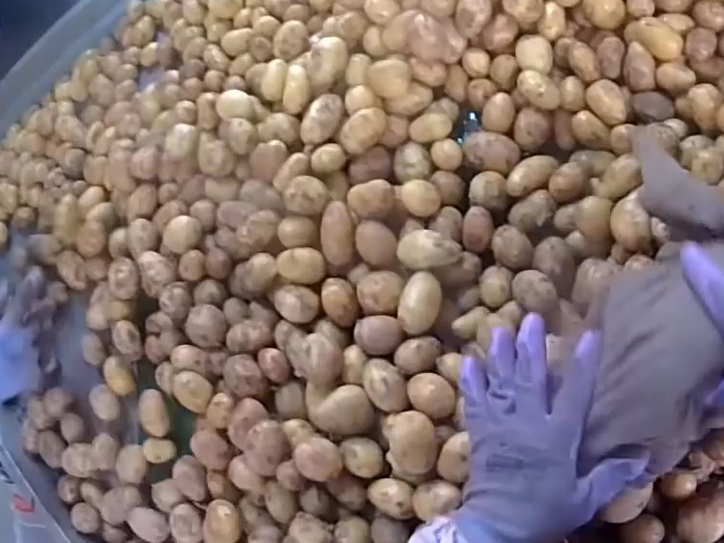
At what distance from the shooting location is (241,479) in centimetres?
56.4

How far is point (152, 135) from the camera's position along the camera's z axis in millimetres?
751

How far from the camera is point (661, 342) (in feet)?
1.05

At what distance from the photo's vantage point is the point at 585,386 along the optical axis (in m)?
0.37

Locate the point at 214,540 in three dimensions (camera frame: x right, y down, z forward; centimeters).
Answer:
(-17.8, 27.5, 57.4)

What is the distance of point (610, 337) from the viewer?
357mm

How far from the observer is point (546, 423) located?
1.237 ft

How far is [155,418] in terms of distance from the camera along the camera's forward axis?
63.7 centimetres

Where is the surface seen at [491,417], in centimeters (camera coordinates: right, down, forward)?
(8.7, 10.4, 40.8)

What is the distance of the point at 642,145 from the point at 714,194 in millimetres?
66

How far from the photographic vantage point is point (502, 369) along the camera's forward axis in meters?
0.41

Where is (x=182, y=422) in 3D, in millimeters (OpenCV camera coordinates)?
(-215, 168, 644)

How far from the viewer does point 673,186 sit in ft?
1.21
